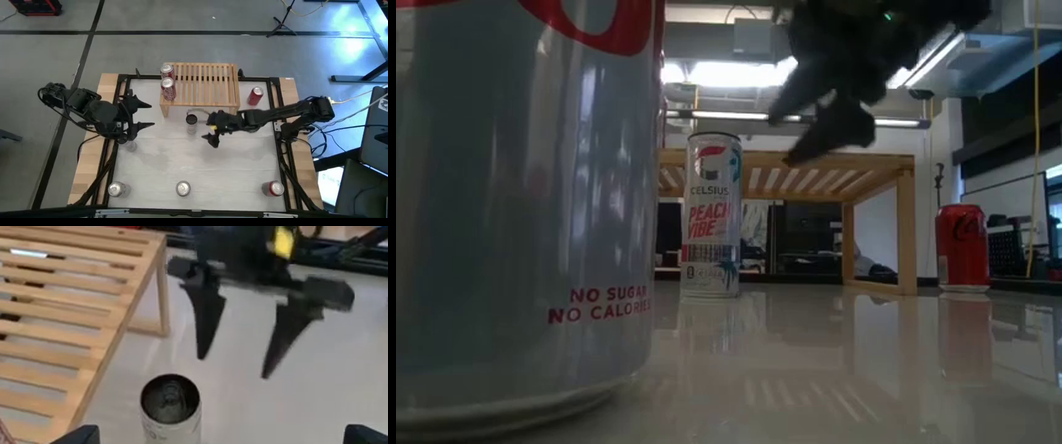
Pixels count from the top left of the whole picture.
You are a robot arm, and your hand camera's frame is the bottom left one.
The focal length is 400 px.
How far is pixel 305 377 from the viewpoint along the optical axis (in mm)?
571

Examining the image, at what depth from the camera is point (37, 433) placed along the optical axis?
1.016ft

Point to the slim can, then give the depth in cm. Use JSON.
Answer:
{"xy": [170, 435], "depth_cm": 34.8}

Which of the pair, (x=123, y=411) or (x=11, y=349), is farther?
(x=123, y=411)

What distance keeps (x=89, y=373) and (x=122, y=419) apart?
17.9 centimetres

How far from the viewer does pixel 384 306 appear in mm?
679

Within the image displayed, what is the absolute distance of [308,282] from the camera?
0.37 metres

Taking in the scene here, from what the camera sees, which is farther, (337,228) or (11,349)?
(337,228)

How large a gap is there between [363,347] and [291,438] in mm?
209

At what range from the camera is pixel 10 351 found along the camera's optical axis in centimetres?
37.2

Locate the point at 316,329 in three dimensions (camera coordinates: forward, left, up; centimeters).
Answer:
(64.0, -19.4, 0.6)

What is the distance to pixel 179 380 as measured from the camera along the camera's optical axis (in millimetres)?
367

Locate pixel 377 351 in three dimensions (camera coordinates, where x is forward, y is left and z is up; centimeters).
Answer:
(61.0, -27.7, -2.5)

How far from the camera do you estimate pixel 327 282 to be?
1.185 feet

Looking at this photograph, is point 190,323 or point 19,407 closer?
point 19,407

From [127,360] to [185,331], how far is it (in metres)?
0.11

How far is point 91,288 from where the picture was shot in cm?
43.8

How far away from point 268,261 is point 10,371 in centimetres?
24.8
